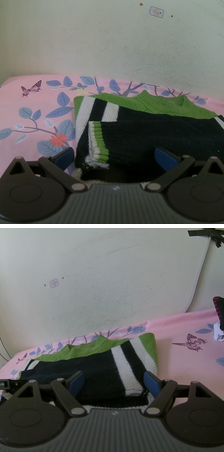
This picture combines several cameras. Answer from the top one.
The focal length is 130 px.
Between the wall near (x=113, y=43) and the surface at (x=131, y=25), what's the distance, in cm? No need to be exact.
6

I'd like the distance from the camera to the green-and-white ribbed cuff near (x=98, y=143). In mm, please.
143

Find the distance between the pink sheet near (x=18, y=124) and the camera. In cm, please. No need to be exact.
18

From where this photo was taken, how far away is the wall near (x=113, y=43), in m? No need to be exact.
0.28

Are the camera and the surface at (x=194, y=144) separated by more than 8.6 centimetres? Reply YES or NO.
YES

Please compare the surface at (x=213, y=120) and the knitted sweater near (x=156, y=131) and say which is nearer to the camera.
knitted sweater near (x=156, y=131)

